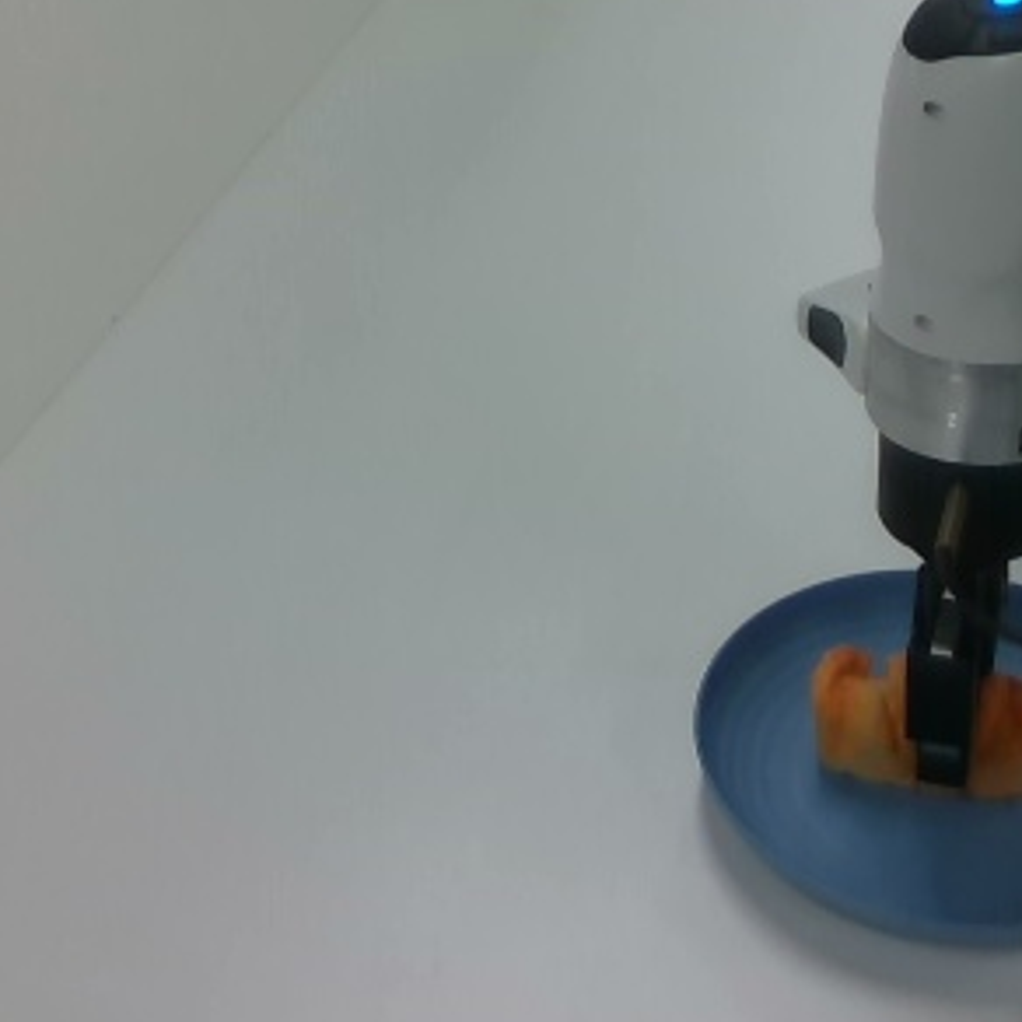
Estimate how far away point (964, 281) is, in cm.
78.6
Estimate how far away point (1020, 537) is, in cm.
85.5
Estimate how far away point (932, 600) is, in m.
0.87
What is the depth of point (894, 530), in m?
0.88
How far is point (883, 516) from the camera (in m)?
0.88
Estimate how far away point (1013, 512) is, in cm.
84.6
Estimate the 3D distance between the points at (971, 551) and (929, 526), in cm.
1.9
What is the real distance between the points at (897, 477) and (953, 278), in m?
0.11
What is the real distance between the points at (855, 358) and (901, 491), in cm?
5.7
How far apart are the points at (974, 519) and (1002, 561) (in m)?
0.03
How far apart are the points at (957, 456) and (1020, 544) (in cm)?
5.8
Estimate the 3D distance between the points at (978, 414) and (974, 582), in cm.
8.9
